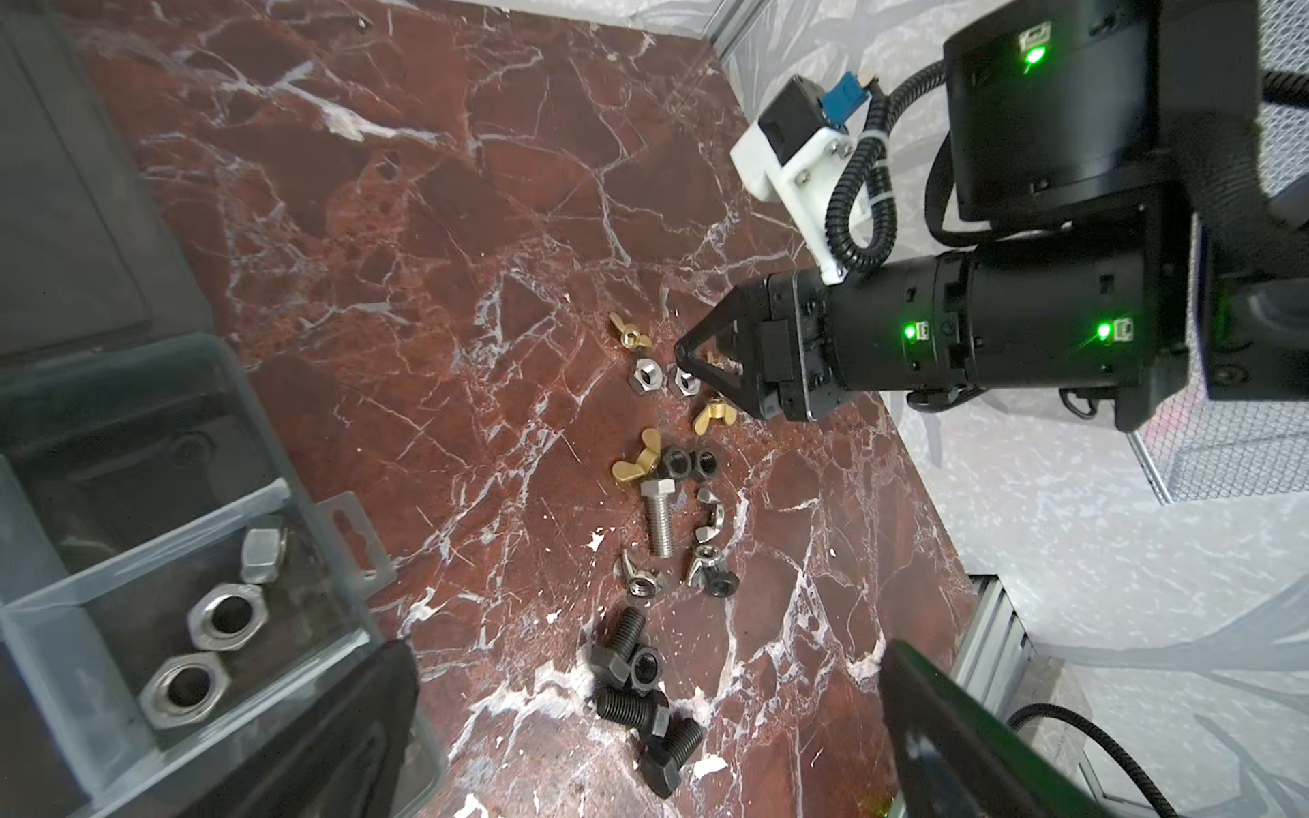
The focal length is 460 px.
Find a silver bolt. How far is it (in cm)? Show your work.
Location: (656, 489)
Endpoints: (657, 479), (657, 557)
Apparent span = 557 - 479 = 78 px
Actual span: about 5.1 cm
Depth = focal length * actual span / apparent span = 460 * 5.1 / 78 = 30.1 cm
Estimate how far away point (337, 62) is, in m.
0.295
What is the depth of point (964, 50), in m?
0.151
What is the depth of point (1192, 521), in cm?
43.6
